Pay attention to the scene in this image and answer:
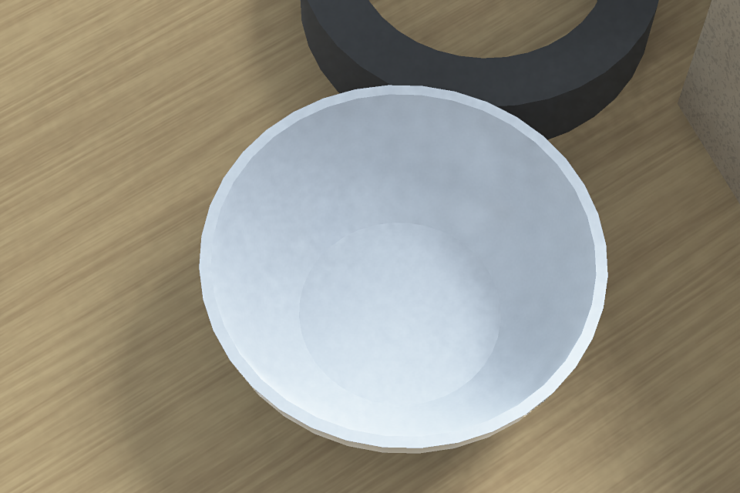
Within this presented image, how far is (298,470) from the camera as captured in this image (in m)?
0.433

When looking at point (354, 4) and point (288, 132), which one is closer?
point (288, 132)

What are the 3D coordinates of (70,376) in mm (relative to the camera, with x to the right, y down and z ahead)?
(-82, 36, 445)

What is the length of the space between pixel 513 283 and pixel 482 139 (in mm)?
41

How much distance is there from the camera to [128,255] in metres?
0.463

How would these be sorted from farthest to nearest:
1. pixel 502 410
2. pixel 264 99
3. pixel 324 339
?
pixel 264 99 > pixel 324 339 > pixel 502 410

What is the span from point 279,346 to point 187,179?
0.065 m

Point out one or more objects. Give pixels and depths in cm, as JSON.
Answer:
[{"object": "bowl", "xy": [403, 268], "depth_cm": 45.7}]

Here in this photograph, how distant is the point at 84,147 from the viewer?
479 mm

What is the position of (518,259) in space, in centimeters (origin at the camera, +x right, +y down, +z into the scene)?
(4.1, 0.4, 45.3)

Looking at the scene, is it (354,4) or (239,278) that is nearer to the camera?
(239,278)

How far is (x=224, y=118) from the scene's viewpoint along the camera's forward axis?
48.5cm

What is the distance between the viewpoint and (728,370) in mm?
448

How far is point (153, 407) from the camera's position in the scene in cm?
44.1

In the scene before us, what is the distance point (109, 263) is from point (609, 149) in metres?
0.150

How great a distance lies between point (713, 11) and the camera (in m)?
0.444

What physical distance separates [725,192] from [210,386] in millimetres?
160

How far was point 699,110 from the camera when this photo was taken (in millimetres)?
475
